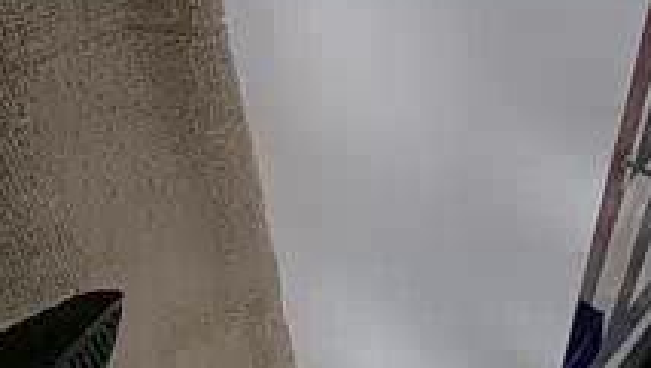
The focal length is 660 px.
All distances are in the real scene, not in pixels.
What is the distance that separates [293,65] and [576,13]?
24.0cm

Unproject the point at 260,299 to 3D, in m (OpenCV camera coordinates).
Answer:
(-0.029, 0.053, 0.313)

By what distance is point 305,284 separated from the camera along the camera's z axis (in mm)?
340

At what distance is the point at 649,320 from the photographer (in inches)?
264.04

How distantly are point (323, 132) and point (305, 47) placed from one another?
4.6 cm

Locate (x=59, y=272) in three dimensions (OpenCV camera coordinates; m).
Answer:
(-0.087, 0.029, 0.228)

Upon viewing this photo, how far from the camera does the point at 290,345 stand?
0.35 m

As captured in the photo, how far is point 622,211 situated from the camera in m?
4.02

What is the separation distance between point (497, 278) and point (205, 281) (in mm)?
315

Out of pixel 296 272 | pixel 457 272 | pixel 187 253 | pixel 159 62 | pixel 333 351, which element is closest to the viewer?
pixel 159 62

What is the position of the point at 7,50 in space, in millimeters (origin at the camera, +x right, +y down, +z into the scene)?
(-84, -36, 180)

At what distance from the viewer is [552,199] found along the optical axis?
540 millimetres

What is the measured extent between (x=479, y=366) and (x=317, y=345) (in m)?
0.29

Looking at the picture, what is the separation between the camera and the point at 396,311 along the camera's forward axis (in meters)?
0.43

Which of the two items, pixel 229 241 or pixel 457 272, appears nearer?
pixel 229 241

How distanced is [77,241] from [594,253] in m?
4.25

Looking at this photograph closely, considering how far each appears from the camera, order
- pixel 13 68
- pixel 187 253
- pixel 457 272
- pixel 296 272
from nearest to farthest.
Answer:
1. pixel 13 68
2. pixel 187 253
3. pixel 296 272
4. pixel 457 272

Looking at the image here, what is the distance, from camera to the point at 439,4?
0.990 feet

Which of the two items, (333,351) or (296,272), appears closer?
(296,272)

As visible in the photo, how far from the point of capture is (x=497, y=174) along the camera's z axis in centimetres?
43.9

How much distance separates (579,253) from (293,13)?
1.774 feet

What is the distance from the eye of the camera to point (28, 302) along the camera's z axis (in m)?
0.23

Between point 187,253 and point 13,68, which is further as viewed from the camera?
point 187,253
